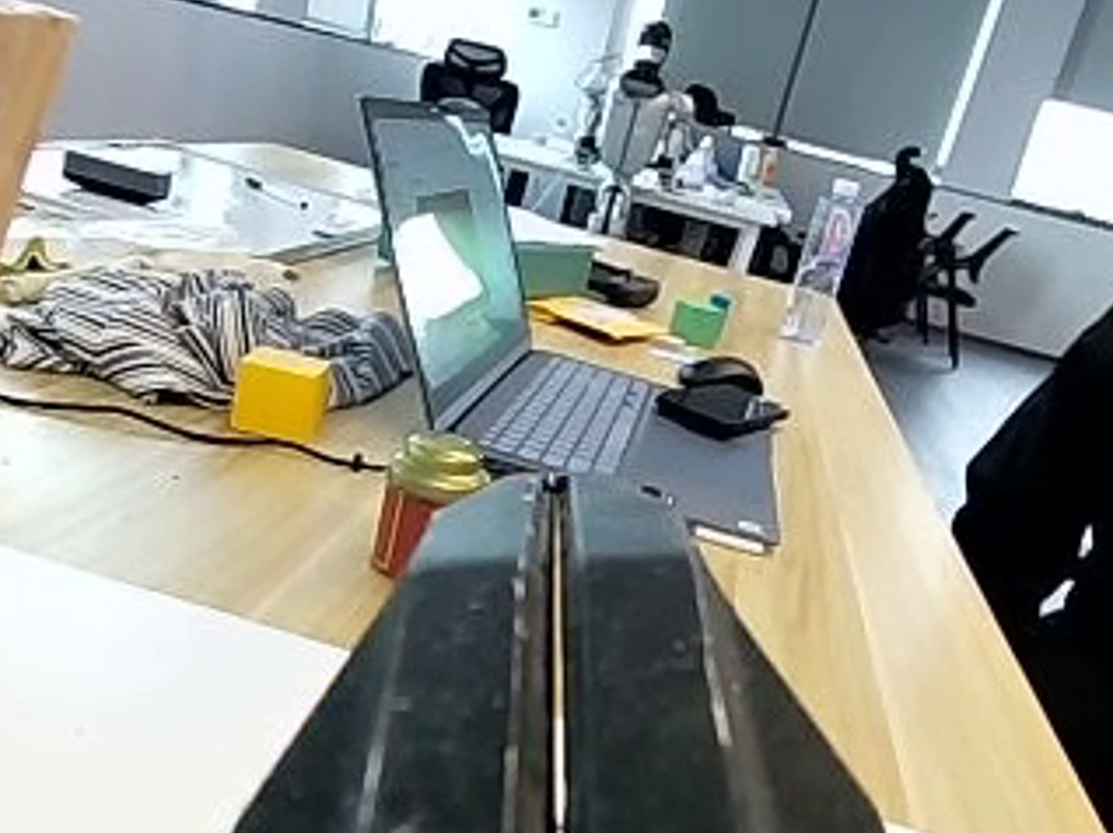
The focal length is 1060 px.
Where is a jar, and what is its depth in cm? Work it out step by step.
Position in the image: (435, 470)
Edges: (374, 538), (466, 442)
Apparent size = √((466 − 374)² + (538 − 442)²) = 133 px
Physical size ≈ 6.9 cm
Depth = focal length × physical size ÷ apparent size = 1060 × 6.9 ÷ 133 = 55.0 cm
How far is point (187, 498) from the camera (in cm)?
59.4
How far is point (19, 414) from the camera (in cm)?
64.0
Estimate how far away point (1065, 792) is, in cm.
53.5
